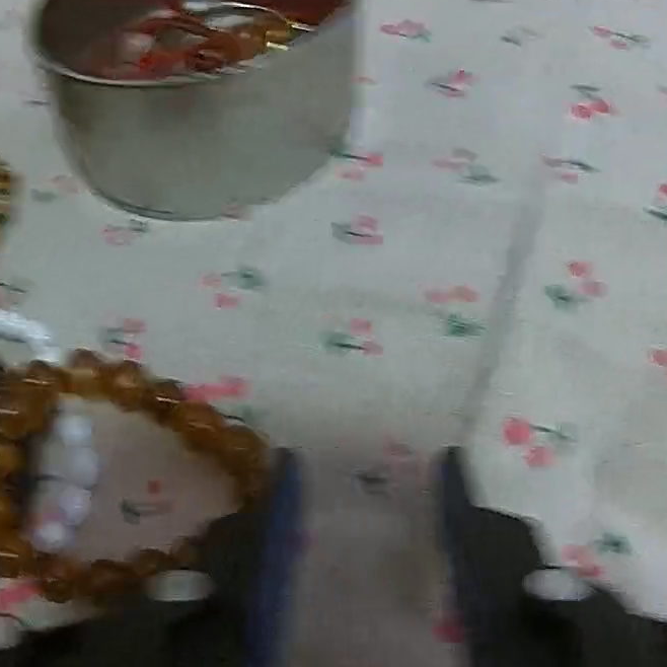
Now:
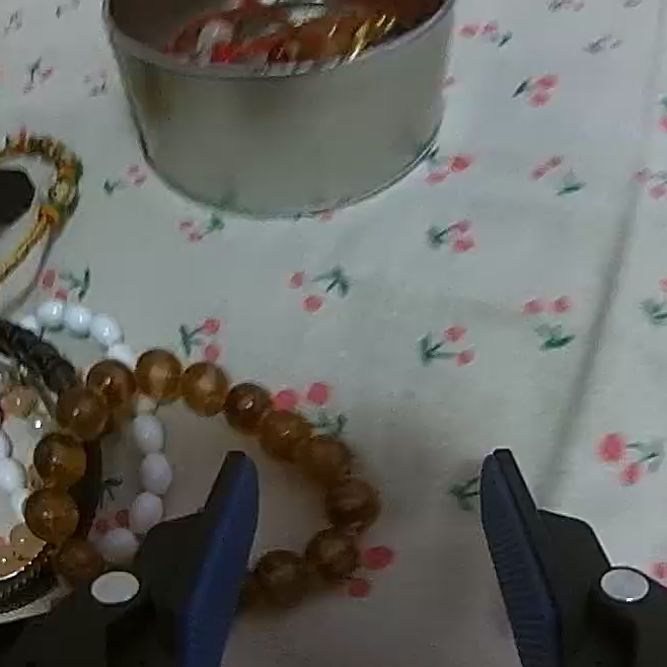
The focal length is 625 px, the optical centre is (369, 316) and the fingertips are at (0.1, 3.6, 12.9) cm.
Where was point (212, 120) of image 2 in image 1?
[129, 128]
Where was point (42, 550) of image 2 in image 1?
out of view
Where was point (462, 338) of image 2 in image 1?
[369, 329]
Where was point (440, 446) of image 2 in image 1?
[346, 434]
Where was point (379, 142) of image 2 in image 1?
[292, 142]
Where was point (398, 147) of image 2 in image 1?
[312, 146]
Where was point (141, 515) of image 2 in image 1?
[70, 508]
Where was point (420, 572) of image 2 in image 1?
[327, 556]
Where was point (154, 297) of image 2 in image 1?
[79, 301]
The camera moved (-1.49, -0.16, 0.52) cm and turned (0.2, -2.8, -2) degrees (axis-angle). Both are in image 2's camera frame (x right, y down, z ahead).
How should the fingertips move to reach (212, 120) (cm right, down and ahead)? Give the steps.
Match in image 1: (129, 128)
Lens distortion: too large to triangulate
Depth by eye ≈ 14.3 cm
Right of the camera ≈ -3.8 cm
Down from the camera ≈ -4.8 cm
From the fingertips = (right, down, depth) - fingertips = (-3.8, -4.8, 14.3) - (0.1, 3.6, 12.9) = (-3.9, -8.4, 1.4) cm
If I closed now, would that point be between the fingertips? no
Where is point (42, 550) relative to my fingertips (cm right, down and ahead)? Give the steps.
Match in image 1: out of view, so can't triangulate
Depth by eye ≈ 12.0 cm
Right of the camera ≈ -7.4 cm
Down from the camera ≈ 5.3 cm
From the fingertips = (right, down, depth) - fingertips = (-7.4, 5.3, 12.0) - (0.1, 3.6, 12.9) = (-7.5, 1.7, -0.9) cm
If I closed now, would that point be between the fingertips? no
